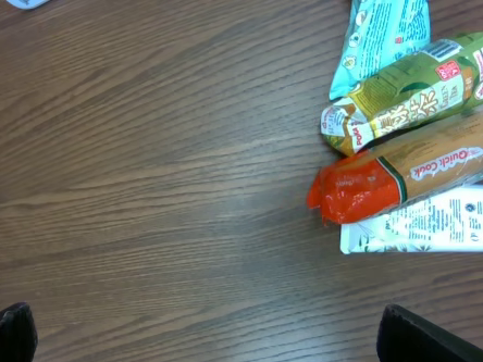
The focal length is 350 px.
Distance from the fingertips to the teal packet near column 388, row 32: 318 millimeters.
